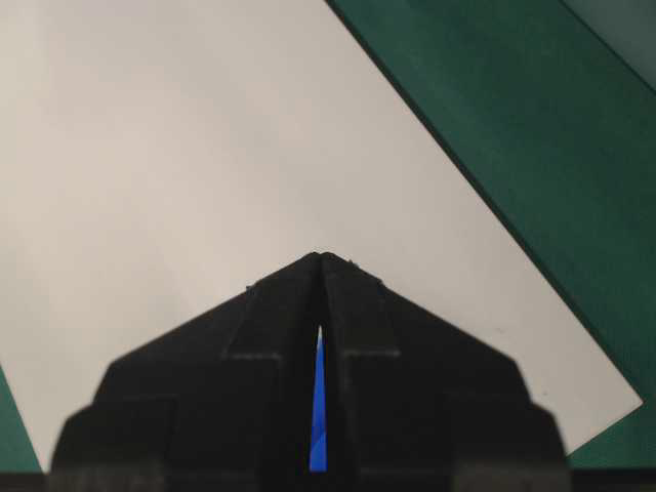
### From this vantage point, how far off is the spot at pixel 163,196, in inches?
12.8 in

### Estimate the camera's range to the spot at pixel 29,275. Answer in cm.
31.0 cm

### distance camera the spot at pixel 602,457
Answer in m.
0.263 m

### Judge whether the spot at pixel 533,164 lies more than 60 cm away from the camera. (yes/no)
no

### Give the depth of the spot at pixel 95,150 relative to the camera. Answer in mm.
337 mm

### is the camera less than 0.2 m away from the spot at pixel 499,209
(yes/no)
no

